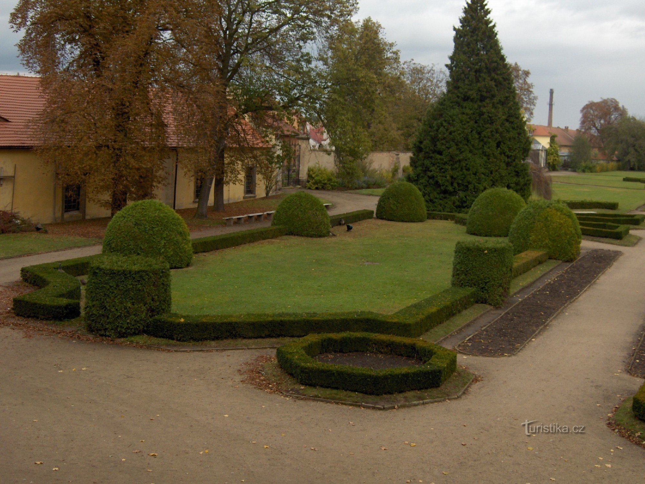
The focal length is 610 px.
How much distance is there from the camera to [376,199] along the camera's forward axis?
37.5 m

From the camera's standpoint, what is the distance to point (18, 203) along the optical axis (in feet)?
73.7

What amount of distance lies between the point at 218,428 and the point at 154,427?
2.39ft

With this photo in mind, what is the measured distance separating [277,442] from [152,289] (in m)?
4.89

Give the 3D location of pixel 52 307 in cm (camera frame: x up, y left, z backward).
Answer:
(-124, 509, -1147)

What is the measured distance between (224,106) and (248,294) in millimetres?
13412

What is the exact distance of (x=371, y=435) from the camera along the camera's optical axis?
23.4 ft

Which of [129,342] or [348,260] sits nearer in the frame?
[129,342]

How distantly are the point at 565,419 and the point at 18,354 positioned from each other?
8101 mm

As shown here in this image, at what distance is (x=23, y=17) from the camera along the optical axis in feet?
68.4

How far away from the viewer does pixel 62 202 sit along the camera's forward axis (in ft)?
79.5

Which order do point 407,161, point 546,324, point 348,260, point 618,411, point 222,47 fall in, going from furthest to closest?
point 407,161 → point 222,47 → point 348,260 → point 546,324 → point 618,411

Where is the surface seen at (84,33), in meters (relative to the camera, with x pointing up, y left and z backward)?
(7.46, 8.54, -21.83)

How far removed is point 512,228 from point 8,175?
17.9m

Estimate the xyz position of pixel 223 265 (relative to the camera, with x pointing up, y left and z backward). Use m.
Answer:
(-0.68, 2.86, -17.50)

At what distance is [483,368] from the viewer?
9844 millimetres

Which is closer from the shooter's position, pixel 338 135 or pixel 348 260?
pixel 348 260

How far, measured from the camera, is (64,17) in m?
21.0

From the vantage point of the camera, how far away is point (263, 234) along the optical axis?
2212 centimetres

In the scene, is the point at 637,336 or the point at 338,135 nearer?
the point at 637,336

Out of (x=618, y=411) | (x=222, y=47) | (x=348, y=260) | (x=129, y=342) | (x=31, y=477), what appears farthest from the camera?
(x=222, y=47)

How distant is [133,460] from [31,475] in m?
0.95

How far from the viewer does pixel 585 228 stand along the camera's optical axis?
2589 cm
